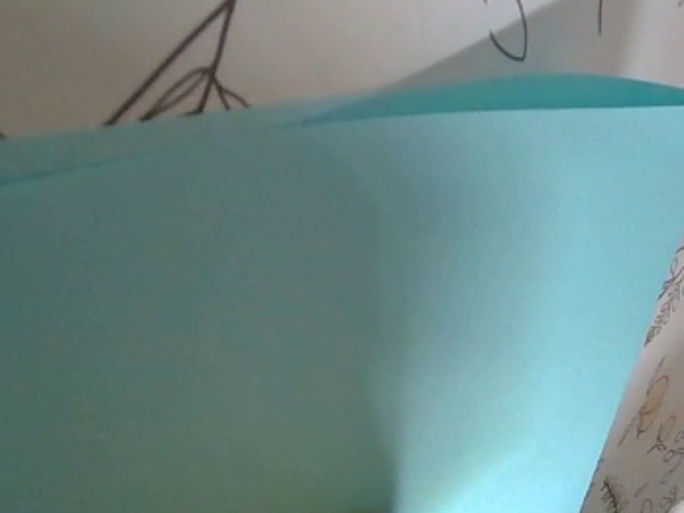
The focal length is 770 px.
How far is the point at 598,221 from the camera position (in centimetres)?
9.3

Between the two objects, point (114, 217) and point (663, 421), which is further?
point (663, 421)

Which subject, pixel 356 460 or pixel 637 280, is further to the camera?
pixel 637 280

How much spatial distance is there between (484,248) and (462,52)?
0.020m

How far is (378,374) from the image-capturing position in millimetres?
78

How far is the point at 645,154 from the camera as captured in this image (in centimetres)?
9.3

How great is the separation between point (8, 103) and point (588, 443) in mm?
100

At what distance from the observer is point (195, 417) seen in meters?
0.064

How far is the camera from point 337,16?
6.1 centimetres

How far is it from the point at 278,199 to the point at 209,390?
1.7 centimetres

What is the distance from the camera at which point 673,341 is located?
0.149 metres

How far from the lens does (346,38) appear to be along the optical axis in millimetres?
63

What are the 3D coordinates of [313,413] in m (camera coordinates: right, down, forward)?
(-0.003, 0.015, 0.074)

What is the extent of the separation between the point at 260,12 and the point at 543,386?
66mm

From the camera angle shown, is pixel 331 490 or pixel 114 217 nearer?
pixel 114 217

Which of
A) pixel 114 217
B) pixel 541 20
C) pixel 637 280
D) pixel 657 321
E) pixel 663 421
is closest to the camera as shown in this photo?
pixel 114 217

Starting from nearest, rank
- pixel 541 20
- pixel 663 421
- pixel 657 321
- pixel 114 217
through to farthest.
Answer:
pixel 114 217 → pixel 541 20 → pixel 657 321 → pixel 663 421

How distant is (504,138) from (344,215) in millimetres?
20

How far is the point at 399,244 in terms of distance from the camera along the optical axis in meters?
0.072

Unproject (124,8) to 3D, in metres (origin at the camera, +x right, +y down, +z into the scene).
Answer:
(-0.014, -0.016, 0.049)

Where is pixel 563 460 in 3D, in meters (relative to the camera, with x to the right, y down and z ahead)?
(0.034, 0.031, 0.115)

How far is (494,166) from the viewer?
0.076 metres
